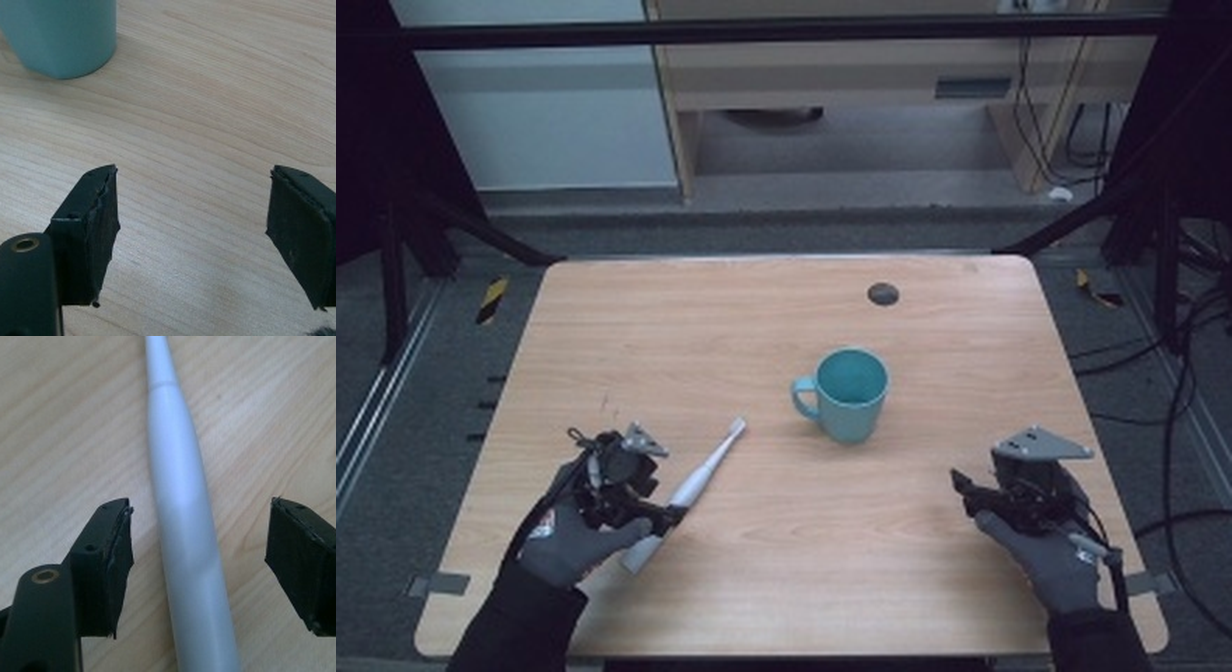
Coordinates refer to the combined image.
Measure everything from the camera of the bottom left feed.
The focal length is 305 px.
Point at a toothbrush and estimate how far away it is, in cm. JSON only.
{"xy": [186, 525], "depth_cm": 13.0}
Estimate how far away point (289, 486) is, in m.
0.152
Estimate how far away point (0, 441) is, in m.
0.151
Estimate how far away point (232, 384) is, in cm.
16.1
